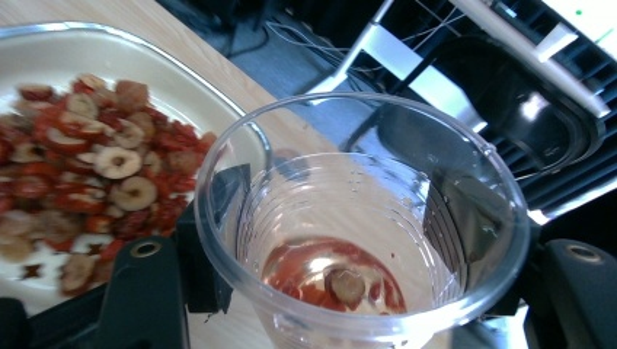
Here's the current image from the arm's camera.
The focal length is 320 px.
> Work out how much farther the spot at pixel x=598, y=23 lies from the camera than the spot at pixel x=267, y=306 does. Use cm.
116 cm
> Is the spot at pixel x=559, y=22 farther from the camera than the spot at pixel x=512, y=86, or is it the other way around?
The spot at pixel x=559, y=22
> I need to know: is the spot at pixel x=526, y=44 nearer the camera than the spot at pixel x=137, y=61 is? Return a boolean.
False
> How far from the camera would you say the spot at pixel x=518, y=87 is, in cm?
74 cm
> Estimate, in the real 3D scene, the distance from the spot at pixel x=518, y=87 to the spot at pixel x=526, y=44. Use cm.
50 cm
